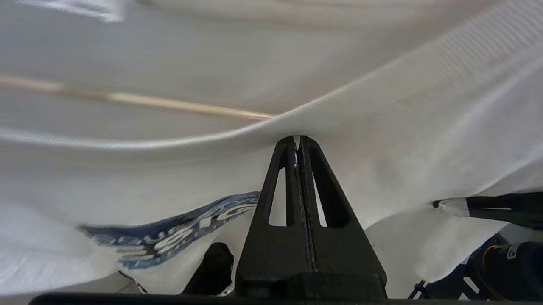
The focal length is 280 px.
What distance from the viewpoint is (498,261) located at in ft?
1.456

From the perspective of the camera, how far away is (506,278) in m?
0.429

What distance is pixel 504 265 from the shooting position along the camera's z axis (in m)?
0.435

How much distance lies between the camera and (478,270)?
0.456 meters

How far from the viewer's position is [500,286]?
434mm
